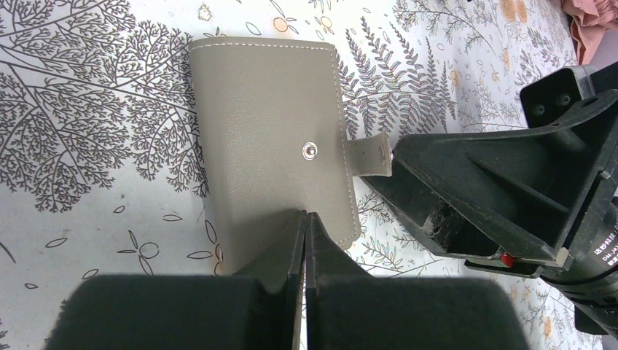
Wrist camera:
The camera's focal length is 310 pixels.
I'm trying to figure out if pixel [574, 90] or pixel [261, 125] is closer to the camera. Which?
pixel [261, 125]
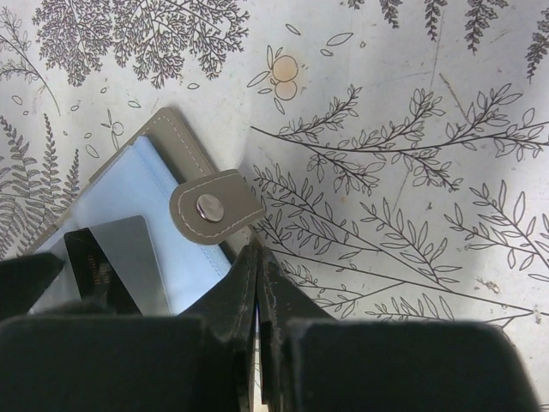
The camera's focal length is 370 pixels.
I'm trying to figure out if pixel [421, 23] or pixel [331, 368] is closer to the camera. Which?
pixel [331, 368]
